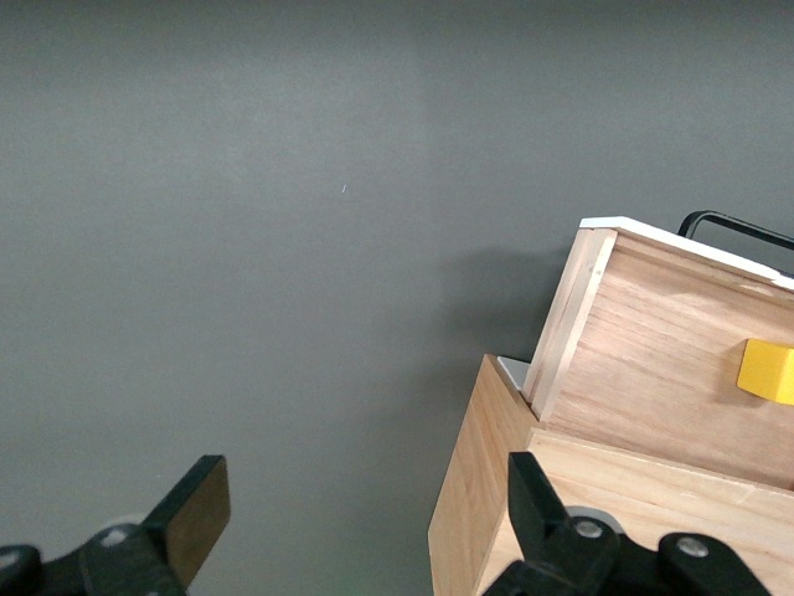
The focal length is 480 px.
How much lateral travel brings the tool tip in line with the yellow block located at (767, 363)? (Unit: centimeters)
35.0 centimeters to the right to line up with the yellow block located at (767, 363).
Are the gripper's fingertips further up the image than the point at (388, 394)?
No.
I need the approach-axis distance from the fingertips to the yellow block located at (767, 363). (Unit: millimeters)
278 millimeters from the fingertips.
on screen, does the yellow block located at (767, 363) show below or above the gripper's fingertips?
The yellow block located at (767, 363) appears above the gripper's fingertips in the picture.
